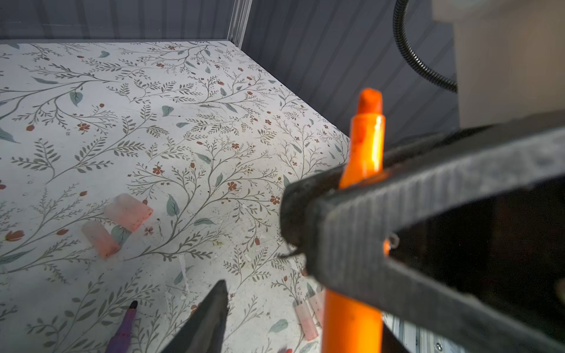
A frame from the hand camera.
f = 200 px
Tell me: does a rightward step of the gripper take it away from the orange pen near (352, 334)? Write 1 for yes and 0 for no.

0

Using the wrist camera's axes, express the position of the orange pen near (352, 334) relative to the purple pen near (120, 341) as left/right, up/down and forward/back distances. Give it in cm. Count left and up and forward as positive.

-15.0, +9.9, -12.6

